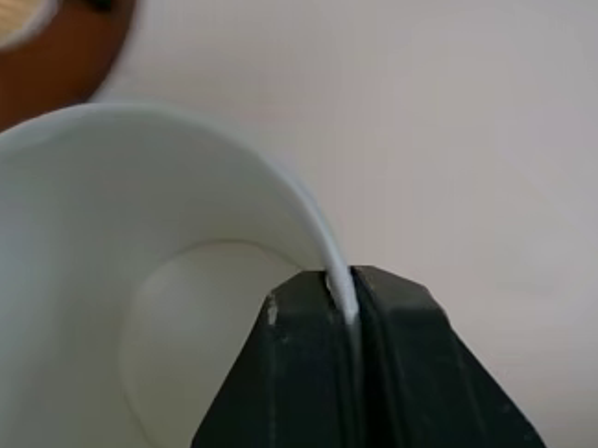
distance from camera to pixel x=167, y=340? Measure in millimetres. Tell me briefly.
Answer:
In camera coordinates, pixel x=167, y=340 has a depth of 152 millimetres.
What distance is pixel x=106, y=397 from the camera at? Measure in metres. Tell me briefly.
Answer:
The distance from the camera to pixel x=106, y=397 is 0.15 metres.
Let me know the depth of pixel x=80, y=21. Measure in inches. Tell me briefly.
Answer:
The range from the camera to pixel x=80, y=21 is 9 inches.
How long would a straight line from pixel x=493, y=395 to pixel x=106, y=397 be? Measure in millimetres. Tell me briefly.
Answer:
The distance from pixel x=493, y=395 to pixel x=106, y=397 is 98 millimetres.
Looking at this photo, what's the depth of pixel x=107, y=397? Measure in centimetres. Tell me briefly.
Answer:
Pixel x=107, y=397 sits 15 centimetres from the camera.
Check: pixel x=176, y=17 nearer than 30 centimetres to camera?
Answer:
yes
